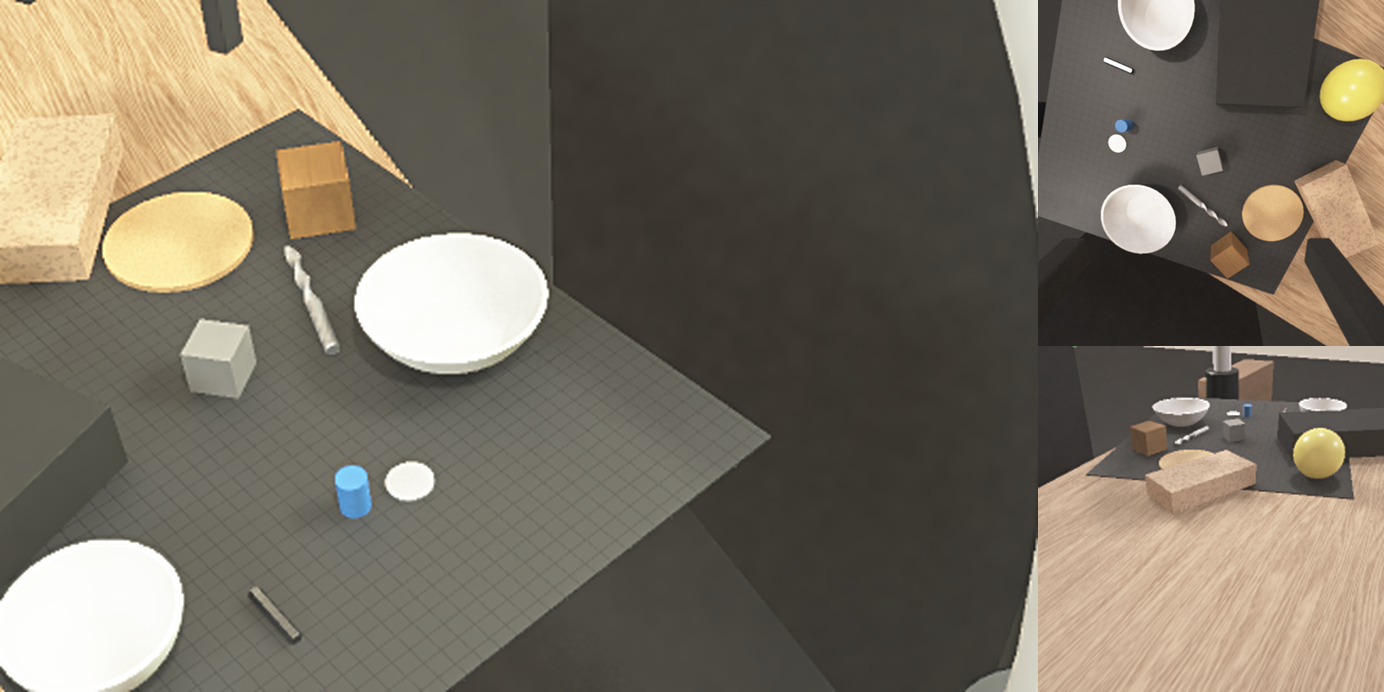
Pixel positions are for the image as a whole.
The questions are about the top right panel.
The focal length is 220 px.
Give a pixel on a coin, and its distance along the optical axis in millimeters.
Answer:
(1117, 143), 320 millimeters

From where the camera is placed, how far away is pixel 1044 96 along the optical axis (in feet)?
3.223

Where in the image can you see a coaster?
[1272, 213]

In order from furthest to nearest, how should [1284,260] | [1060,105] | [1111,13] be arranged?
1. [1284,260]
2. [1060,105]
3. [1111,13]

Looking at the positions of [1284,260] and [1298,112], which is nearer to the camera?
[1298,112]

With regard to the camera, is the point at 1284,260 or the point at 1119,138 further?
the point at 1284,260

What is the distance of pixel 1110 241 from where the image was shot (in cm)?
77.9

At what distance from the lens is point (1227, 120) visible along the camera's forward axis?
307 mm

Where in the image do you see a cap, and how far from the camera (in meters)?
(1124, 126), 0.293 meters

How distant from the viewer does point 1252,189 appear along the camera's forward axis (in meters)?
0.331

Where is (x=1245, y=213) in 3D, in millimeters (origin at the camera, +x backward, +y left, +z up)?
(-337, -52, -61)

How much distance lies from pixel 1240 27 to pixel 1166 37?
0.316ft

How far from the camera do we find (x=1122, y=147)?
321mm

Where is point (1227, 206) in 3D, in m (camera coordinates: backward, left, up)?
(-0.340, -0.026, -0.051)

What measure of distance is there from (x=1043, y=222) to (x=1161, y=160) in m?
1.162

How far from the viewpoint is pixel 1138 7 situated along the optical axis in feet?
0.882

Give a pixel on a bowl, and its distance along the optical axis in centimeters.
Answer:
(1138, 218), 34.7 centimeters

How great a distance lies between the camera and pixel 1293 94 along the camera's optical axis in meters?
0.254

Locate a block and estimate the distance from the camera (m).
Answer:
(1209,161), 0.294 m

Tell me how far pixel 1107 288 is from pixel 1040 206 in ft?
1.277

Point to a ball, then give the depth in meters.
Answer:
(1353, 90), 0.232 meters

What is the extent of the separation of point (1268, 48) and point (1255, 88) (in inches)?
1.69

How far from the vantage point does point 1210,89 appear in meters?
0.298
